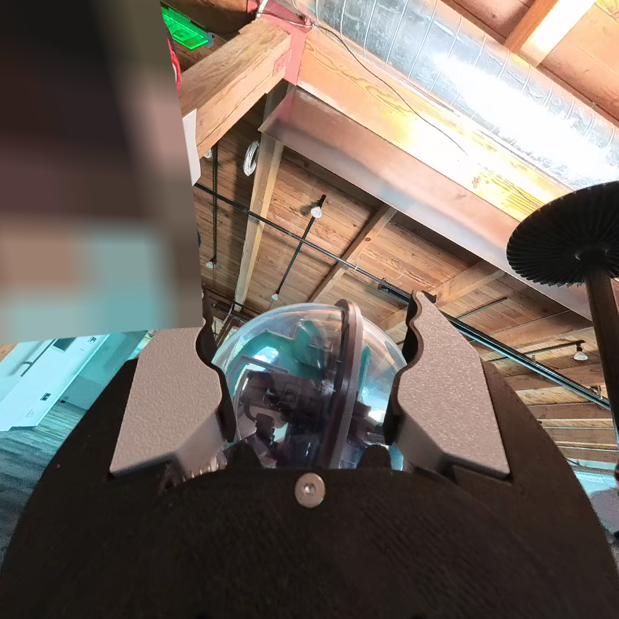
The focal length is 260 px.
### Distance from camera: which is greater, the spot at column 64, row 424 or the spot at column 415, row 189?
The spot at column 64, row 424.

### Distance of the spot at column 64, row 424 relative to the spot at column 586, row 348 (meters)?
7.95 meters.

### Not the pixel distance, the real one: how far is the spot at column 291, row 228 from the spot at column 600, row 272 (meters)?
3.04 meters.

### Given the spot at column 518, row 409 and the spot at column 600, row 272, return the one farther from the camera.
The spot at column 600, row 272.

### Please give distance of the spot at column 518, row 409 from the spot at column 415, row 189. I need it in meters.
1.78 meters.

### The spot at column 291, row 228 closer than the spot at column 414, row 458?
No.

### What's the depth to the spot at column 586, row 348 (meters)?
3.39 meters.

